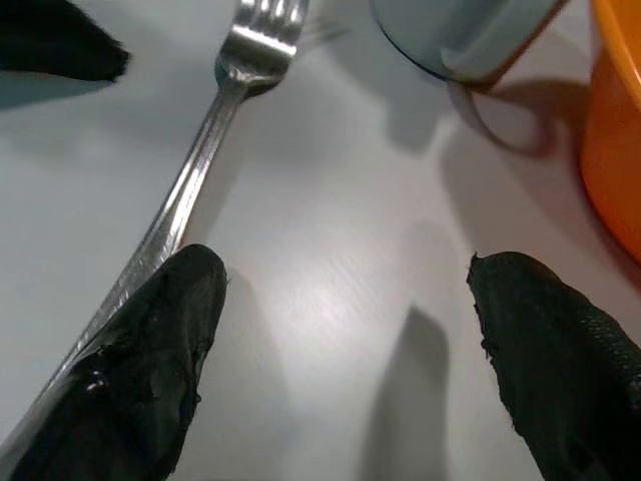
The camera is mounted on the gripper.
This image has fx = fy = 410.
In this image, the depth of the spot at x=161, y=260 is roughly 4.1 inches.
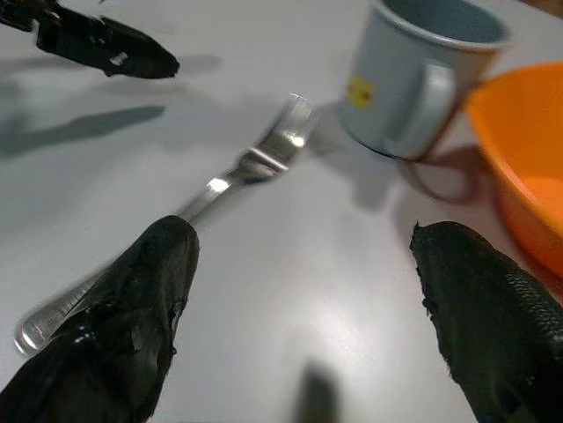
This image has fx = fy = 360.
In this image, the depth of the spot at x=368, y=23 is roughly 7.2 inches.
